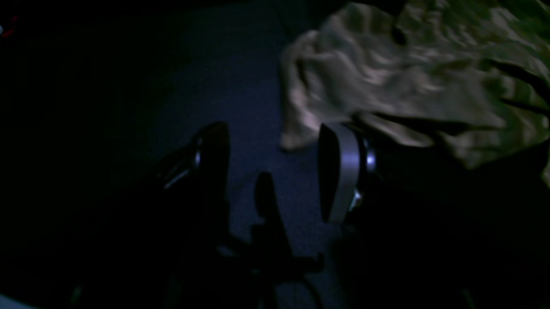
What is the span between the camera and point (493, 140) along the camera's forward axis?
0.733ft

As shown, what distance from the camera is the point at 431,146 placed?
0.239 m

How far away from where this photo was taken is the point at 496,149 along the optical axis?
0.223m

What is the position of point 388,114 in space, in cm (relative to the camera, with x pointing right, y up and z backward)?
(11.3, 4.4, -24.1)

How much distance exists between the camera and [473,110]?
0.231 meters

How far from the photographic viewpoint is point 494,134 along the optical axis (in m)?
0.224

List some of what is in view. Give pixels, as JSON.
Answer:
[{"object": "t-shirt", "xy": [386, 73]}]

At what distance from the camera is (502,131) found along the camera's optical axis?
0.736 feet

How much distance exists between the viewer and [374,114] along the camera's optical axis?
244 millimetres

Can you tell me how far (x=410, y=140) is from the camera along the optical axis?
23.8 cm
